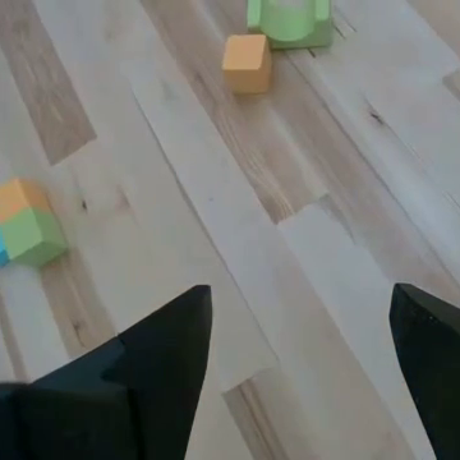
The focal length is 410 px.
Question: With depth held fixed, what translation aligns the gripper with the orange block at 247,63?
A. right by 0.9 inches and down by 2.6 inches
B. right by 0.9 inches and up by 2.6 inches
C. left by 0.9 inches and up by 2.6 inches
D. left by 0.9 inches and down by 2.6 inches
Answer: C

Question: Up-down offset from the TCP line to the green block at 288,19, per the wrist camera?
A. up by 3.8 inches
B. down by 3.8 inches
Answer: A

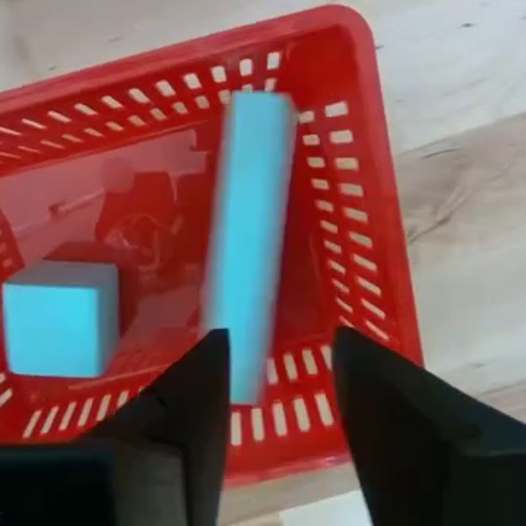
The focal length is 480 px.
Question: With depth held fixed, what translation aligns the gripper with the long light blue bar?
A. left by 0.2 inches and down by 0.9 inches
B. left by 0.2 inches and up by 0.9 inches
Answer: B

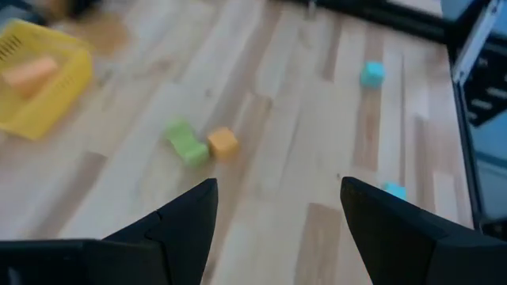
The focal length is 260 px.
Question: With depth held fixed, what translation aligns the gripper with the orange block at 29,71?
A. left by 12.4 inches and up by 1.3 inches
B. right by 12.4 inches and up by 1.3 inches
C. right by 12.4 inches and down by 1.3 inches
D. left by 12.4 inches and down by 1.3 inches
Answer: A

